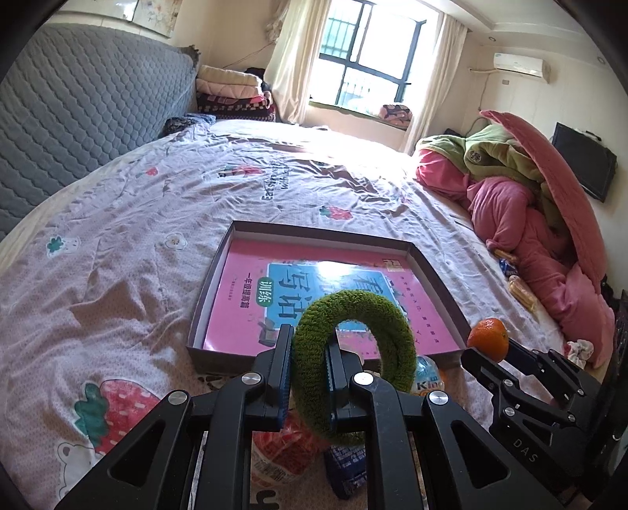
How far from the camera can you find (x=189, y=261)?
0.957ft

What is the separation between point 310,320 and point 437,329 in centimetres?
23.9

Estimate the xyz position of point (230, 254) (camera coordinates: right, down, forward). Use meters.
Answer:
(-0.110, -0.020, 0.323)

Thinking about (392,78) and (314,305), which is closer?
(314,305)

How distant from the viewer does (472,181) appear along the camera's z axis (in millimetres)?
761

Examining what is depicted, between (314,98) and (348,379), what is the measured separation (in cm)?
339.0

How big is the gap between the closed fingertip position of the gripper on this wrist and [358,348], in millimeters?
126

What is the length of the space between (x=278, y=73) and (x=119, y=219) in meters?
2.44

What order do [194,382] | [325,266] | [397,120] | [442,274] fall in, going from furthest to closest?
[397,120]
[442,274]
[325,266]
[194,382]

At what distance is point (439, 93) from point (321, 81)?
1.59 meters

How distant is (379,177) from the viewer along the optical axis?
2.489 ft

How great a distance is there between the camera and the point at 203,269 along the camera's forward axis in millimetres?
289

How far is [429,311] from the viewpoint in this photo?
0.30 meters

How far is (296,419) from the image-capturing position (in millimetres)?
129

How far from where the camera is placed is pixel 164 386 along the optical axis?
0.16 metres

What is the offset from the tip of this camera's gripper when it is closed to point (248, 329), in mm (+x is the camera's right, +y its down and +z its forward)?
(-62, 26, 103)

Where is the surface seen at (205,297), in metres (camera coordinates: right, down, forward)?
(-0.108, 0.029, 0.232)

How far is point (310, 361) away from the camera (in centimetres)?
9.5

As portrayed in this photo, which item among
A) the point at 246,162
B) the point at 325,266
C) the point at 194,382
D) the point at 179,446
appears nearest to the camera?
the point at 179,446

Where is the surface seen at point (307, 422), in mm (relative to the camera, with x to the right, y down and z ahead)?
(-1, 66, 89)

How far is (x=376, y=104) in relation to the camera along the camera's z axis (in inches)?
95.60

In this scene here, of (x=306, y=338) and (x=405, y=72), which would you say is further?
(x=405, y=72)

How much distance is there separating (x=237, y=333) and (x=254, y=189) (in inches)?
14.14

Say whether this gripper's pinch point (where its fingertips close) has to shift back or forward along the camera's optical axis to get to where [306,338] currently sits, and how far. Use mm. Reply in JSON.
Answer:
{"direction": "back", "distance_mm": 31}

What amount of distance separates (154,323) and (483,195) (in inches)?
35.14

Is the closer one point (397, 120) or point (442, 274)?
point (442, 274)

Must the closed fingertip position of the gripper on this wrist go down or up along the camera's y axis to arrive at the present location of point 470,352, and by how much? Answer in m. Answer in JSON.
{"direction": "down", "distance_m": 0.027}
